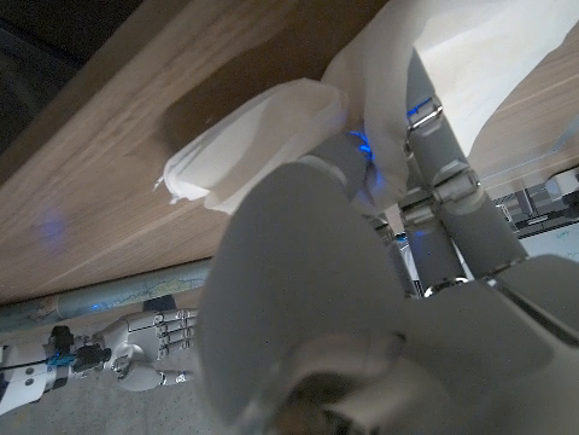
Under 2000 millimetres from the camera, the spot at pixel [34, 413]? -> yep
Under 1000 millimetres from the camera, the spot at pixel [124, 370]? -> yep
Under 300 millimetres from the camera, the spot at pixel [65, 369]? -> nope
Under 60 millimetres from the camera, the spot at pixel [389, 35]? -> nope
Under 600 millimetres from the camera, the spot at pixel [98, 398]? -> nope
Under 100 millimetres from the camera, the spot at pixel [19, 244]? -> nope
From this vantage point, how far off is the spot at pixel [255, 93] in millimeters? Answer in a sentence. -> The photo places the spot at pixel [255, 93] at a depth of 155 millimetres.
